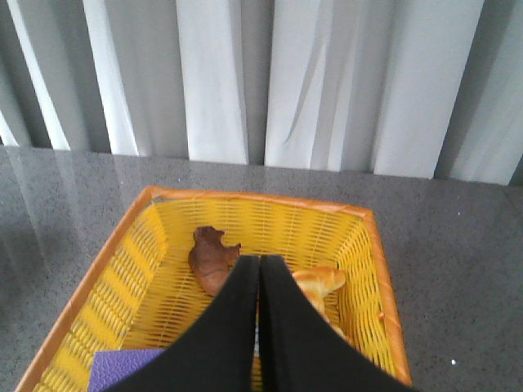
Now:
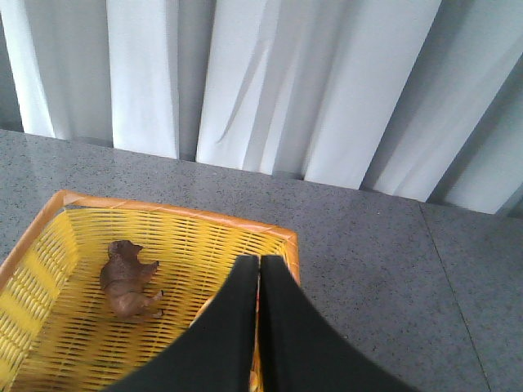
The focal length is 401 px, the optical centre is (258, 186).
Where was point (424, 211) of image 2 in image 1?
[508, 194]
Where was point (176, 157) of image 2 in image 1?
[246, 162]
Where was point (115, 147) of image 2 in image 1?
[191, 159]
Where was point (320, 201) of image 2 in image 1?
[393, 190]
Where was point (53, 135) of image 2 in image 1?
[137, 153]
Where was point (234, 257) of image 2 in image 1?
[312, 238]
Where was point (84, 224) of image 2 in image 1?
[170, 215]
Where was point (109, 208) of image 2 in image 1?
[191, 199]
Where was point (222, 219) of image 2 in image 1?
[296, 202]
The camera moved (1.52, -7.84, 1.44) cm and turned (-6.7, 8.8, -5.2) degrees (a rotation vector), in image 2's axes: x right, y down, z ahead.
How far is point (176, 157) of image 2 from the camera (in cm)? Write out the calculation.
In image 1: (246, 162)
Lens distortion: small
With the camera's turn undone = (246, 162) rotated by (6.7, -8.8, 5.2) degrees = (187, 110)
Parallax in y = 110 - 157 = -47 px
Pixels from centre = 110 - 186 = -76 px
Depth = (focal length * move down - pixels from centre * move ahead) / parallax = (401 * (-7.84) - (-76) * 1.44) / (-47) = (-3143.84 - (-109.44)) / (-47) = -3034.4 / (-47) = 64.6 cm
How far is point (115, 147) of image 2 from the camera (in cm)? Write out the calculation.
In image 1: (191, 159)
Lens distortion: small
With the camera's turn undone = (191, 159) rotated by (6.7, -8.8, 5.2) degrees = (129, 100)
Parallax in y = 100 - 147 = -47 px
Pixels from centre = 100 - 186 = -86 px
Depth = (focal length * move down - pixels from centre * move ahead) / parallax = (401 * (-7.84) - (-86) * 1.44) / (-47) = (-3143.84 - (-123.84)) / (-47) = -3020 / (-47) = 64.3 cm
